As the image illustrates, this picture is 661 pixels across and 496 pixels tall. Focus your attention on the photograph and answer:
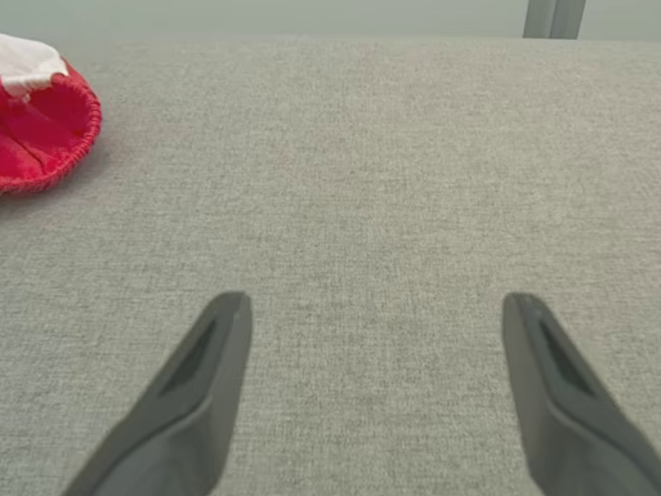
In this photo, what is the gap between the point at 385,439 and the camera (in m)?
0.18

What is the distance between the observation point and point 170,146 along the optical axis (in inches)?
12.09

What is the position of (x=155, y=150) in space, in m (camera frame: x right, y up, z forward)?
(-0.083, 0.046, 0.304)

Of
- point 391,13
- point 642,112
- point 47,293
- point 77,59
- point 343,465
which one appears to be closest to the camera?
point 343,465

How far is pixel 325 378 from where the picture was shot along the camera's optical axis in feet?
0.65

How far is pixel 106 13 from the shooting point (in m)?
0.75

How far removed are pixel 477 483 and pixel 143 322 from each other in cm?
12.2

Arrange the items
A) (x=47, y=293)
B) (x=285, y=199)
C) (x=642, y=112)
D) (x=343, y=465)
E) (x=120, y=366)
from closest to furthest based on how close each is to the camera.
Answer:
(x=343, y=465), (x=120, y=366), (x=47, y=293), (x=285, y=199), (x=642, y=112)

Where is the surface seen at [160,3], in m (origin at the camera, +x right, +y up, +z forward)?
(-0.194, 0.280, 0.737)

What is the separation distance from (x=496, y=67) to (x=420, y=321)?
22.3 centimetres

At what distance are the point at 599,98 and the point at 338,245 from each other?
0.627 ft

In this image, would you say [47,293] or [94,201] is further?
[94,201]

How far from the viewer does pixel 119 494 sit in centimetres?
6.8

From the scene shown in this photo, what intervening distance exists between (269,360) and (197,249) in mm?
64

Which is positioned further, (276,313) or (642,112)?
(642,112)

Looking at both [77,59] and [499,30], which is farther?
[499,30]

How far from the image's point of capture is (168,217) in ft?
0.86

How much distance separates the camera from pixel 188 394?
82 mm

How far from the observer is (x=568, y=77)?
368mm

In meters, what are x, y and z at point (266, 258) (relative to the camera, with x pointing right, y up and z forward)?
(-0.024, -0.004, 0.241)

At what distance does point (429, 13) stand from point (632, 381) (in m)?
0.62

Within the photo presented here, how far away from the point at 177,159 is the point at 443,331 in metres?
0.16

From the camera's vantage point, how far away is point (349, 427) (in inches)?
7.32
